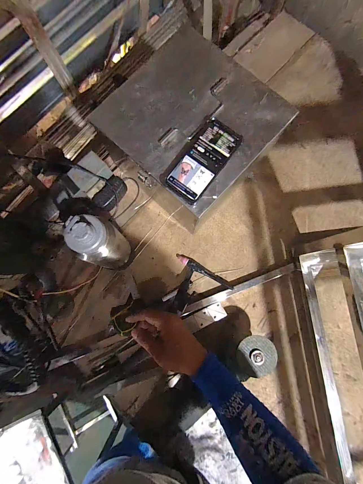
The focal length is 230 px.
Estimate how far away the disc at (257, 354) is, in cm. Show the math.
Edge pixels: (257, 334), (257, 378)
True span ≈ 9.7 cm
Apparent span = 378 - 334 = 44 px
Depth = focal length · true span / apparent span = 230 · 9.7 / 44 = 50.7 cm
